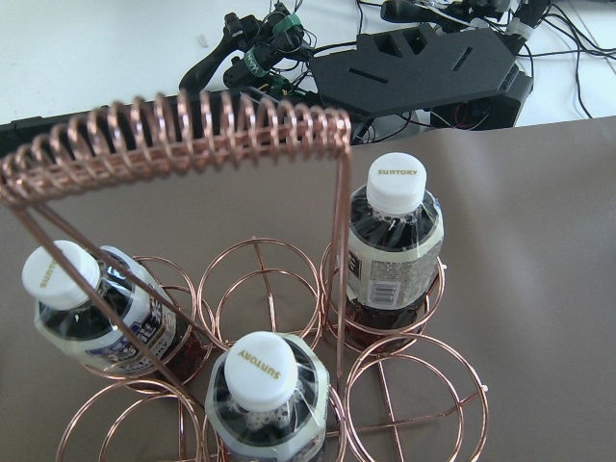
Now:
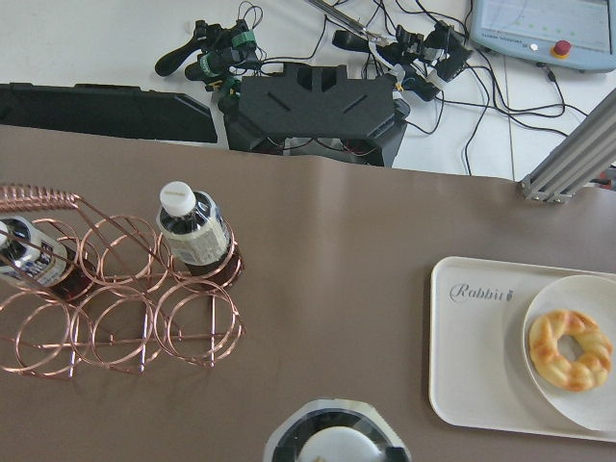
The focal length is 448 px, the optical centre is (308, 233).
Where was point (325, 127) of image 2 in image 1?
[442, 91]
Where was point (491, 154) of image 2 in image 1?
[605, 97]
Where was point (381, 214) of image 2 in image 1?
[551, 181]
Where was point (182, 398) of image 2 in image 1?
out of view
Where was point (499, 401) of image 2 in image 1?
out of view
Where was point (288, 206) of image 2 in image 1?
hidden
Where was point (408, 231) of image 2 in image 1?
[595, 194]
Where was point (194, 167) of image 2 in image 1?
[286, 179]
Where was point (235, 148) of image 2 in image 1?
hidden
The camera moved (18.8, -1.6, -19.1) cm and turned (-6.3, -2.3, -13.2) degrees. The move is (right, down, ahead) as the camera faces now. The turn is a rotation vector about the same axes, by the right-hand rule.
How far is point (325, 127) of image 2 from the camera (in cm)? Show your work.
In image 1: (442, 91)
Lens distortion: small
With the camera's turn undone = (442, 91) rotated by (6.3, 2.3, 13.2) degrees = (504, 72)
Shift in x = 504 − 325 = 179 px
Pixels from centre = 504 − 308 = 196 px
Depth = (focal length × move right − pixels from centre × move ahead) / shift = (448 × 18.8 − 196 × (-19.1)) / 179 = (8422.4 − (-3743.6)) / 179 = 12166 / 179 = 68.0 cm
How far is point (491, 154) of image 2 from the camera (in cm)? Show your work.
In image 1: (605, 97)
Lens distortion: small
With the camera's turn undone = (605, 97) rotated by (6.3, 2.3, 13.2) degrees = (673, 116)
Shift in x = 673 − 491 = 182 px
Pixels from centre = 673 − 308 = 365 px
Depth = (focal length × move right − pixels from centre × move ahead) / shift = (448 × 18.8 − 365 × (-19.1)) / 182 = (8422.4 − (-6971.5)) / 182 = 15393.9 / 182 = 84.6 cm
